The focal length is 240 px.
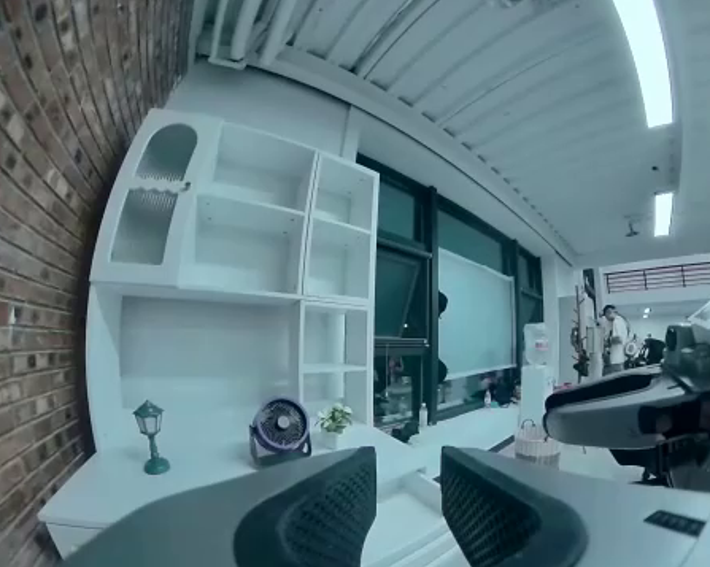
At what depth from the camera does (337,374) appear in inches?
45.45

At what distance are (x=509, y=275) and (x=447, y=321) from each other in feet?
4.795

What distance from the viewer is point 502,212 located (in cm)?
241.3

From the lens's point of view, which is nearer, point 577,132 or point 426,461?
point 426,461

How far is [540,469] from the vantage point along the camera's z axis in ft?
0.172

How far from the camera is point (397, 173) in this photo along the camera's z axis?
210.6 cm

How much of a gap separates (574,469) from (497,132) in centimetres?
291.8

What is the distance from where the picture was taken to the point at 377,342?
1649 mm

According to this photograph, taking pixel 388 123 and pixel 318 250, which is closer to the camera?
pixel 318 250

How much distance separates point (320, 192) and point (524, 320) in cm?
294.2

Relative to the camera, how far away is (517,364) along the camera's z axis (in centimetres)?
244.0

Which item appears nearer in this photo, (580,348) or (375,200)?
(375,200)

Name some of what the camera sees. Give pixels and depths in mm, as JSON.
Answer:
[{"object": "drawer", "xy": [405, 521], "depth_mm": 431}]

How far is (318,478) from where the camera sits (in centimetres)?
6.9

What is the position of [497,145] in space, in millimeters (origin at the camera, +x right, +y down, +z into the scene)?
(1222, -1325, 1852)

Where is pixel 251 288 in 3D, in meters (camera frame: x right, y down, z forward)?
(-0.445, 0.012, 1.035)

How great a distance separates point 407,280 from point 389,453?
4.928 feet

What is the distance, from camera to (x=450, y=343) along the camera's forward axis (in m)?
2.011
